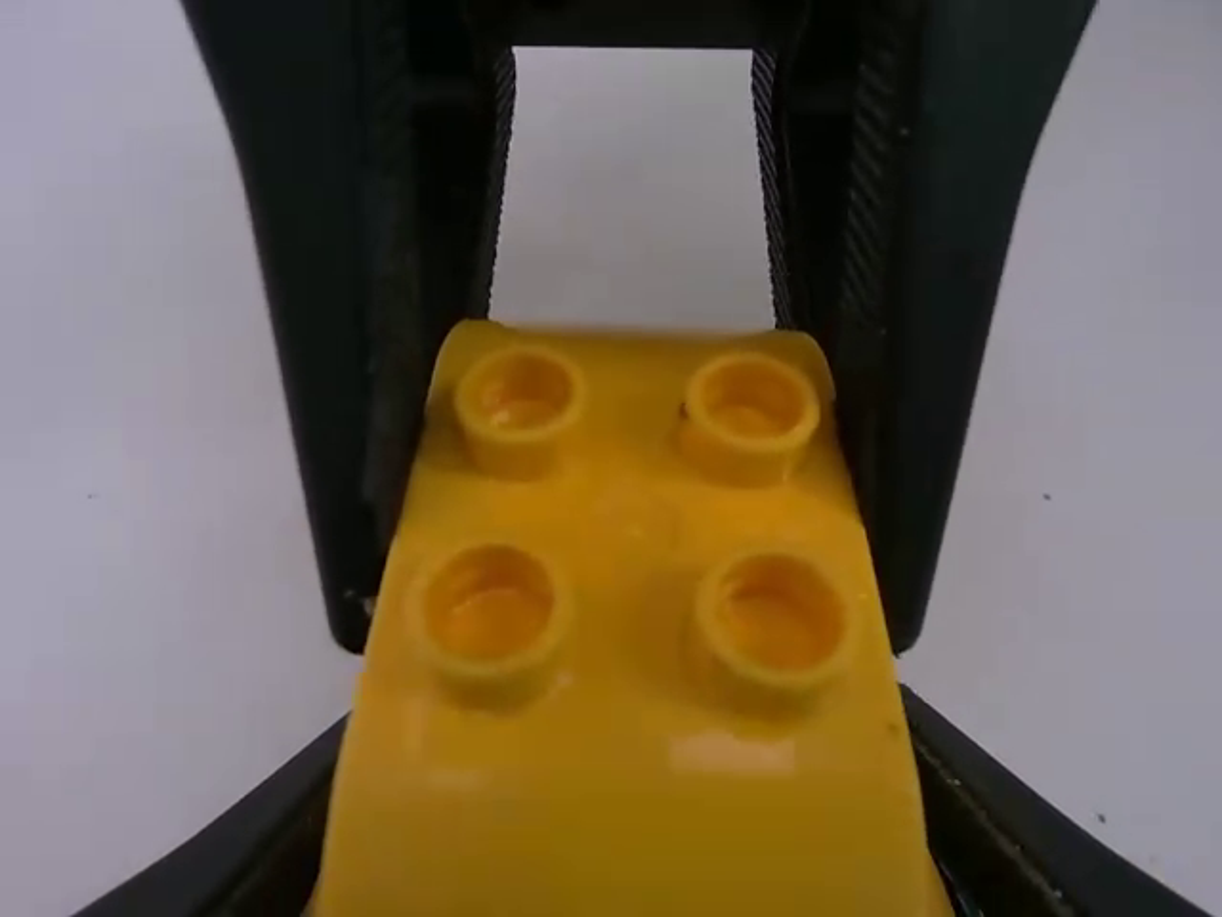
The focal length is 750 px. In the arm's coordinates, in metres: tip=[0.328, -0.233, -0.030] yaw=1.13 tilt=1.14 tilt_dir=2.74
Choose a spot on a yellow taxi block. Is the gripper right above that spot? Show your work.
Yellow taxi block: pixel (631, 711)
Spot straight below the gripper: (631, 736)
Gap right in the picture ≈ 0.004 m
Gap up in the picture ≈ -0.016 m (as if seen from straight overhead; perspective puts the point's pixel above the landing spot)
Picture right, in the arm's axes = (cos(yaw), sin(yaw)) = (cos(1.13), sin(1.13)) = (0.427, 0.904)
Picture up, in the arm's axes = (-sin(yaw), cos(yaw)) = (-0.904, 0.427)
Move = gap right × picture right + gap up × picture up = 0.004 × (0.427, 0.904) + (-0.016) × (-0.904, 0.427) = (0.016, -0.003) m
Goal = tip + move = (0.328, -0.233) + (0.016, -0.003) = (0.344, -0.236) m
Length of the move = √(0.016² + (-0.003)²) = 0.016 m
Lined up (within 0.02 m)? 0.016 < 0.02, so yes
